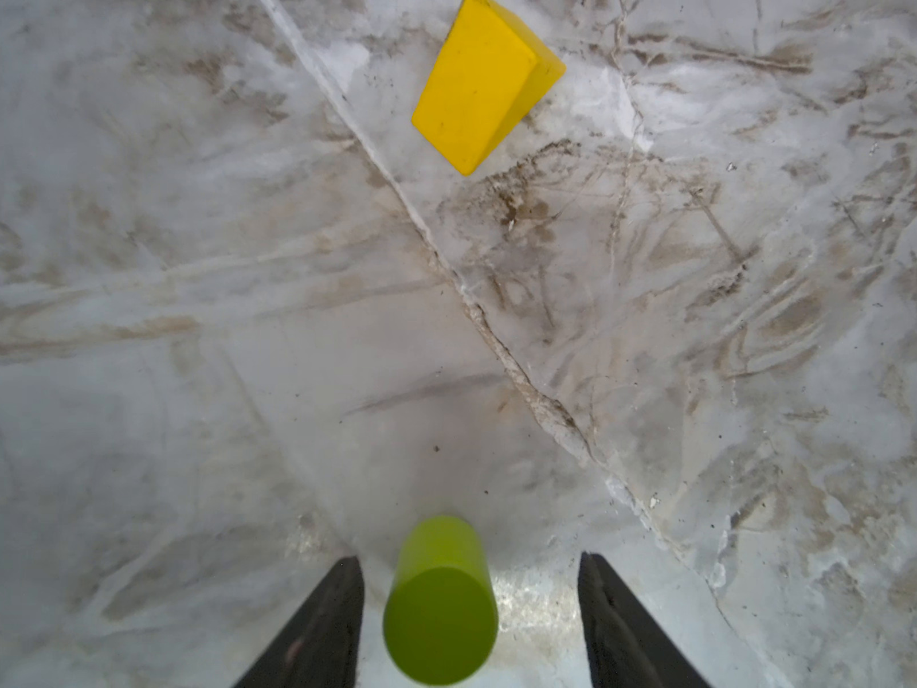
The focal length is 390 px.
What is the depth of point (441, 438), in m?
0.140
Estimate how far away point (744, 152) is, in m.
0.157
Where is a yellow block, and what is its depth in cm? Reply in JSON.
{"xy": [494, 73], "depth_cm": 12.6}
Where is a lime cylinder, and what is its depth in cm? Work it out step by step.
Pixel: (441, 608)
Edges: (388, 600), (494, 600)
Apparent span = 494 − 388 = 106 px
Physical span ≈ 2.8 cm
Depth = focal length × physical span ÷ apparent span = 390 × 2.8 ÷ 106 = 10.3 cm
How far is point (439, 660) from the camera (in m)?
0.100
